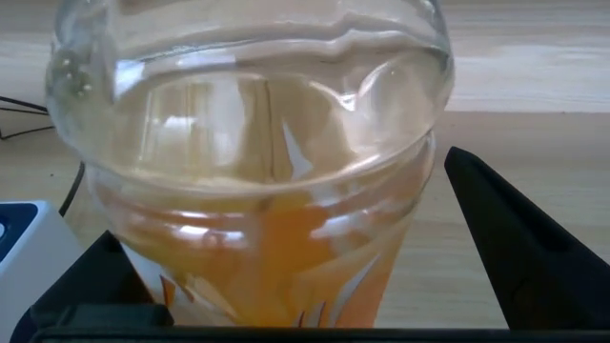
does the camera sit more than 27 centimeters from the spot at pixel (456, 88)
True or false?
True

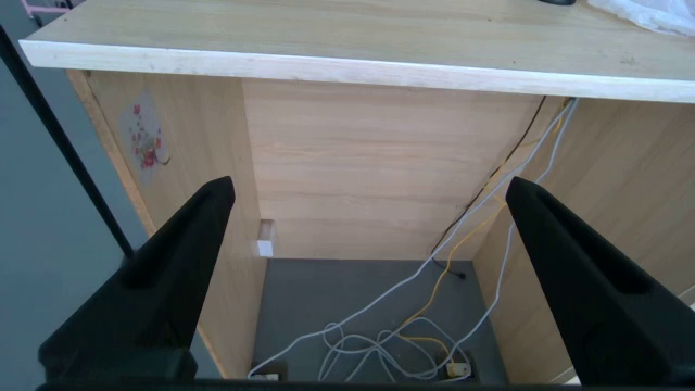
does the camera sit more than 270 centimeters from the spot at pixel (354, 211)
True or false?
False

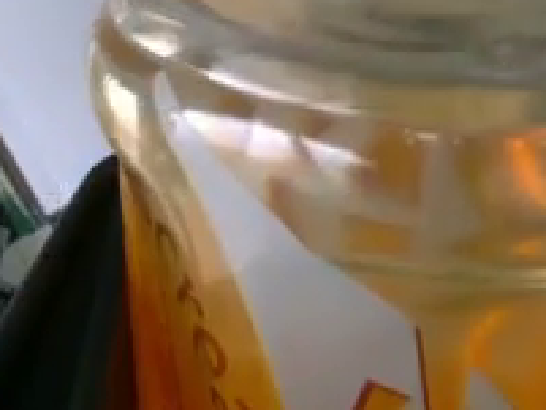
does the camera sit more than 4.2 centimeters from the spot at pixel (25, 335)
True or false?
True

